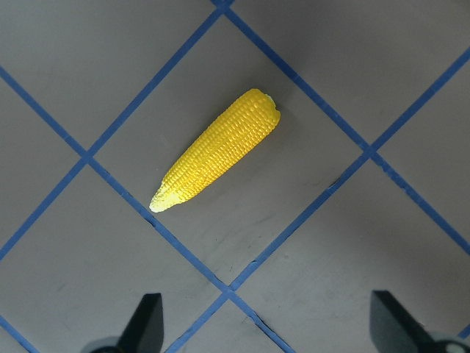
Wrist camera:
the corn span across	0.05 m
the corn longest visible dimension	0.18 m
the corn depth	0.35 m
